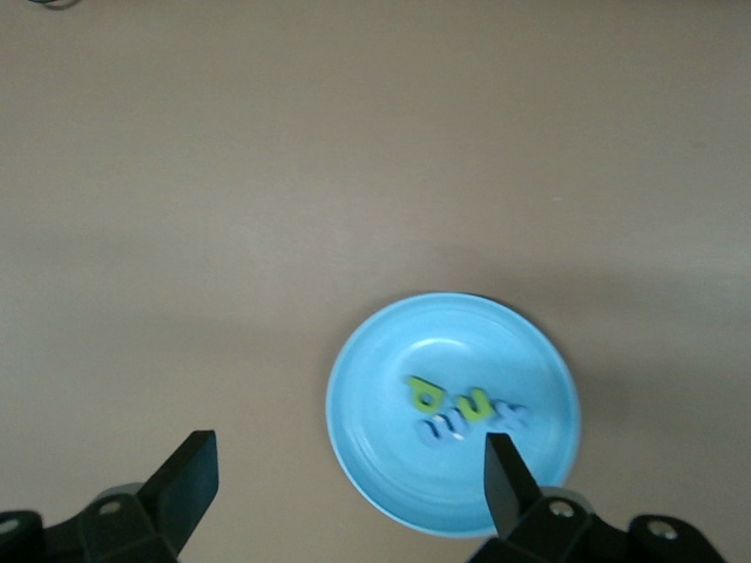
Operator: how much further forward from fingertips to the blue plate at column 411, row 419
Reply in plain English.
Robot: 22 centimeters.
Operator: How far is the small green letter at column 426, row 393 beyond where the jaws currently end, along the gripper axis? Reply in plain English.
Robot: That'd be 22 centimeters.
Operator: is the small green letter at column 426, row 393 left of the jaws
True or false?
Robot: False
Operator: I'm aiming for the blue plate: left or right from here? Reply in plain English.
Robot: Hmm, right.
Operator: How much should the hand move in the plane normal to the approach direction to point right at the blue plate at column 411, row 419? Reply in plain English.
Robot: The in-plane displacement from the gripper axis to the blue plate at column 411, row 419 amounts to 4 centimeters to the right and 7 centimeters down.
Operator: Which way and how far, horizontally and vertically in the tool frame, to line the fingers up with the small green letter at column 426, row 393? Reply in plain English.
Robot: Go 5 centimeters to the right and 5 centimeters down.
